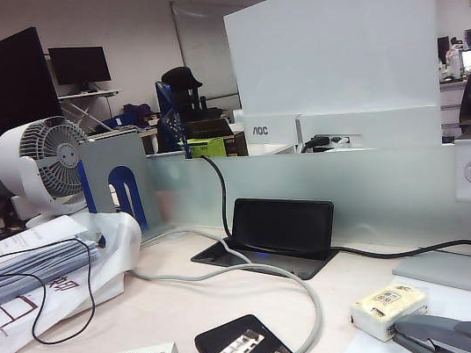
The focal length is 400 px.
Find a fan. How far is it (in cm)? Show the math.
Pixel: (37, 153)
Opposite edges: (37, 120), (49, 214)
Size in pixels = sqrt((49 - 37)^2 + (214 - 120)^2) = 95 px
Physical size ≈ 23.6 cm
Depth = focal length * physical size / size in pixels = 400 * 23.6 / 95 = 99.4 cm
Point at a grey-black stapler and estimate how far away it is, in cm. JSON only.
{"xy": [470, 350], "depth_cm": 36.1}
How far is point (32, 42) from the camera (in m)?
1.287
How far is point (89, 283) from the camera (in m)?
0.614
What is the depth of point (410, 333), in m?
0.422
